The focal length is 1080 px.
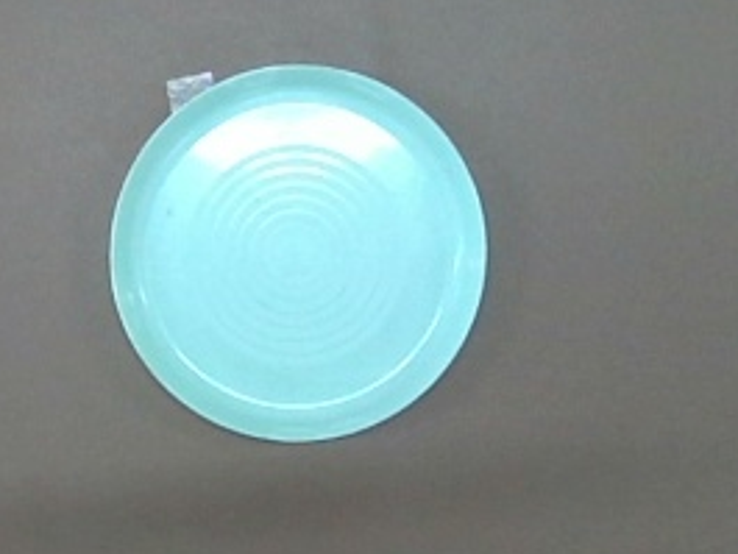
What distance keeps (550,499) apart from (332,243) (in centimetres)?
17.1

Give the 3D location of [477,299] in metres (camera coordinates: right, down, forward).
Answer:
(0.052, 0.012, 0.554)

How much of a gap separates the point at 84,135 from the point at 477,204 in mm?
199

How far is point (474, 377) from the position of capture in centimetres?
56.0

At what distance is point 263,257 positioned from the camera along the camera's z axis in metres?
0.545

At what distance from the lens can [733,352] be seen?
1.871 ft

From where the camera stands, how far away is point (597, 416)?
22.28 inches

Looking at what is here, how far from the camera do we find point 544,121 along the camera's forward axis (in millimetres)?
558

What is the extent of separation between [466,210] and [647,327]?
10.7 cm

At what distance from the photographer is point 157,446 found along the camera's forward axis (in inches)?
21.48

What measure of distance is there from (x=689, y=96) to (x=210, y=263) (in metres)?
0.246

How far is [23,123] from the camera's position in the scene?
1.749 ft

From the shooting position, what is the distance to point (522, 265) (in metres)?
0.560

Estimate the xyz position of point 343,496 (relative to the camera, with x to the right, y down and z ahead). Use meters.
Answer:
(-0.013, 0.113, 0.556)

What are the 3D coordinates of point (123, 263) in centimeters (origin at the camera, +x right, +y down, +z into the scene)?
(-12.4, -0.7, 53.7)

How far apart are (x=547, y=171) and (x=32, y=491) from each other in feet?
1.009

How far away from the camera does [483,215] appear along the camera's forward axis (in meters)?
0.557

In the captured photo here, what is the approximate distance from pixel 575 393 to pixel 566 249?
0.073 metres
